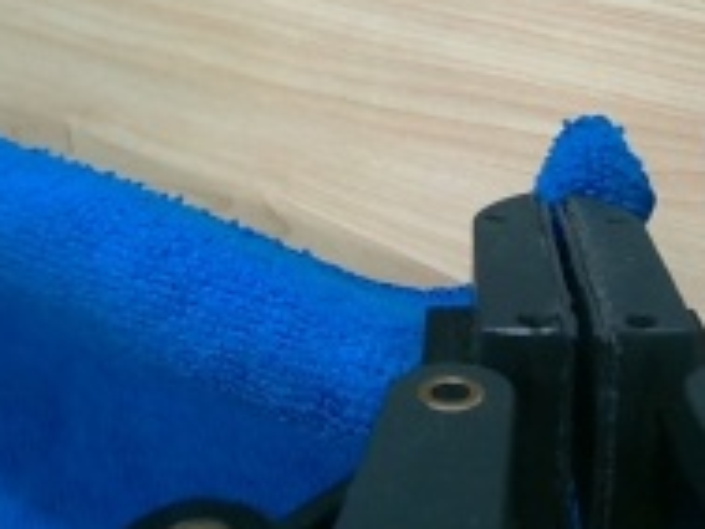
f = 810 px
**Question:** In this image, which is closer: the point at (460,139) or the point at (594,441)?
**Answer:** point at (594,441)

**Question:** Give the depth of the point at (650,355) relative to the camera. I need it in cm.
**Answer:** 7

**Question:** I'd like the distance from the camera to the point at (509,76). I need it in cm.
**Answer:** 30

